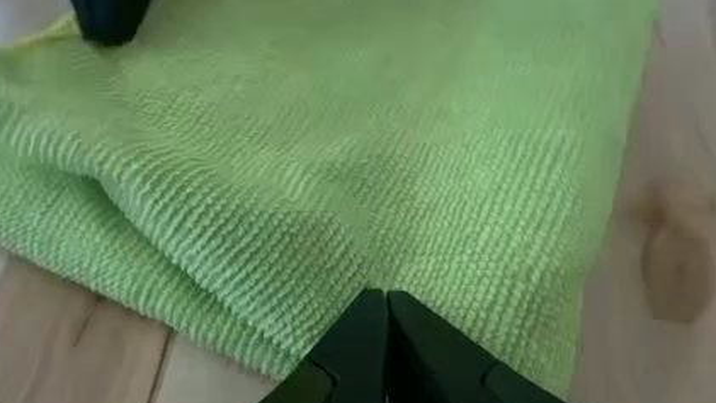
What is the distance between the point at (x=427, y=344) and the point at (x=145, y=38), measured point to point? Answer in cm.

about 12.7 centimetres

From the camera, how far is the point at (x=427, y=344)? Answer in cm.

about 7.8 centimetres

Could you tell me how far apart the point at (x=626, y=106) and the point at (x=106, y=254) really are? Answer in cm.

about 13.7 centimetres

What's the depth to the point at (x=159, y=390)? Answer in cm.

about 11.0 centimetres

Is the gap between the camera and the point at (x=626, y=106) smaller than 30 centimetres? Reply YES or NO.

YES

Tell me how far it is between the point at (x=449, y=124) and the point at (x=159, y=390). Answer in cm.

about 9.3 centimetres

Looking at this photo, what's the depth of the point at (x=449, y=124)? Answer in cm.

about 14.4 centimetres

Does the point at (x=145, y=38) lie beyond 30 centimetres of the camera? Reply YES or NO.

NO

